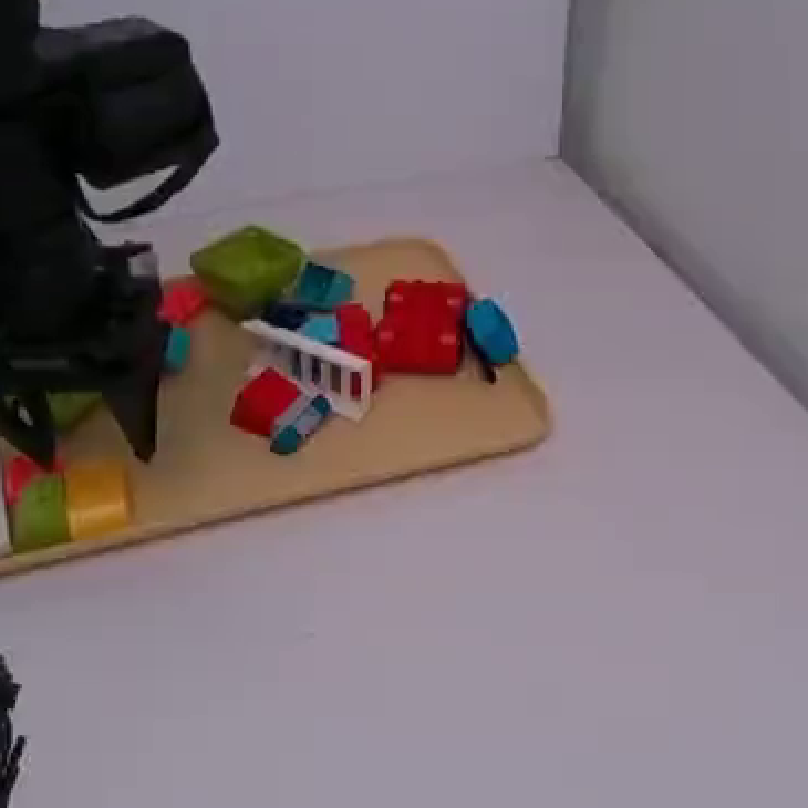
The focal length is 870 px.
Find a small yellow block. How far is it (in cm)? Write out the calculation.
Pixel: (98, 485)
Edges: (66, 502), (128, 498)
Size in pixels = sqrt((128 - 66)^2 + (502 - 498)^2) = 62 px
Actual size ≈ 3.4 cm
Distance = focal length * actual size / size in pixels = 870 * 3.4 / 62 = 47.7 cm
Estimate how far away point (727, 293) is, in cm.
68.4
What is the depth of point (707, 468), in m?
0.54
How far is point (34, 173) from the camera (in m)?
0.39
